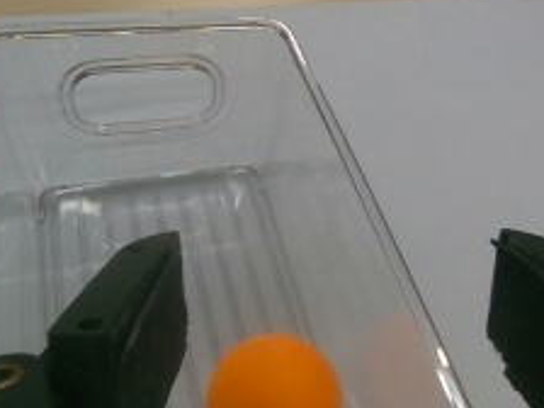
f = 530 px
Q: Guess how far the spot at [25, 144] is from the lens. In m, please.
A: 0.198
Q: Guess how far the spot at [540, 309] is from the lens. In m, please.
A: 0.080
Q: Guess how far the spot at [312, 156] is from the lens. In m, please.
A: 0.250
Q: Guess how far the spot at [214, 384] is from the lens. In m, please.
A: 0.150
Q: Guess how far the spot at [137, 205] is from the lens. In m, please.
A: 0.219
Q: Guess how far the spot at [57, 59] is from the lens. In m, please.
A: 0.174
